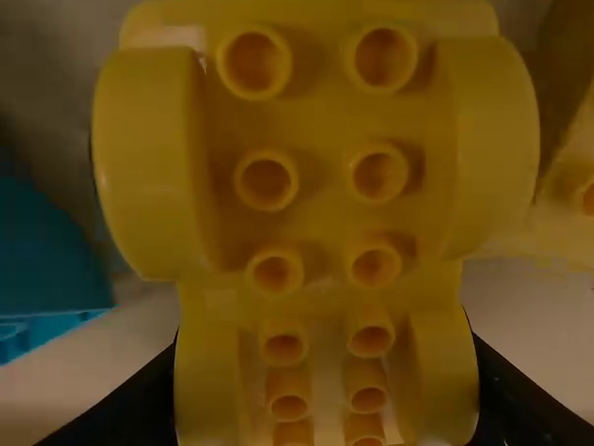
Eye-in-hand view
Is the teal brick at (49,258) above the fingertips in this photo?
yes

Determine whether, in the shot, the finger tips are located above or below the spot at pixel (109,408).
above

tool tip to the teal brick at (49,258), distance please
~0.063 metres

